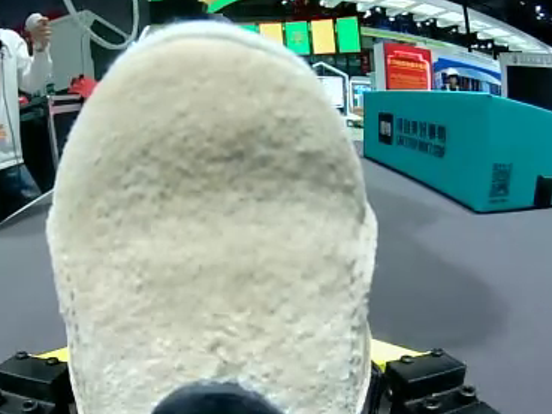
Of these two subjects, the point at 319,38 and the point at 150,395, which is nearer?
the point at 150,395

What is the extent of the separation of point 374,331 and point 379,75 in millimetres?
7302

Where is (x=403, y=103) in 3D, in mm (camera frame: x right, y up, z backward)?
(212, 168, -473)

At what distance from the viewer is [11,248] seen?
246 millimetres

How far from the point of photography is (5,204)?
0.894 m

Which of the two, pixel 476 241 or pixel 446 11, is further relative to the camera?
pixel 446 11

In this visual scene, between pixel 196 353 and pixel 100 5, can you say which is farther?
pixel 100 5

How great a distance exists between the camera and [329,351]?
0.183ft

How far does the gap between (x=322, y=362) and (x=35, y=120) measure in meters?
2.134

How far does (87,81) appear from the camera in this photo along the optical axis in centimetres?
194.0

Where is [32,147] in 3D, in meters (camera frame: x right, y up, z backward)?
(-1.502, 0.410, -1.533)

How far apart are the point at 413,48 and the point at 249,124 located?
7.947 meters

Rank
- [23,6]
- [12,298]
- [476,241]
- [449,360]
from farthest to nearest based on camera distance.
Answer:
1. [23,6]
2. [476,241]
3. [12,298]
4. [449,360]

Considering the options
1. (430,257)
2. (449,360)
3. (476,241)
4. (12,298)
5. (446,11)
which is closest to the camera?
(449,360)

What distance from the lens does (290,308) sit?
0.055 metres

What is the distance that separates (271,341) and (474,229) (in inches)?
12.38

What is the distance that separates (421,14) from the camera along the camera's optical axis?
6.416m

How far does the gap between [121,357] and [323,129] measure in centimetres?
5.8

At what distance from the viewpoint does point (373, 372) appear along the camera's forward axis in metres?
0.081

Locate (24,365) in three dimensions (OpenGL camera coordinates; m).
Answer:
(-0.065, -0.042, -0.056)

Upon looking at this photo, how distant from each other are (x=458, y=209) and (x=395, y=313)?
0.236 m

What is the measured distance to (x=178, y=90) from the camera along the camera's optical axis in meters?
0.053

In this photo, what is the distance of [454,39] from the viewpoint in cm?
661.3
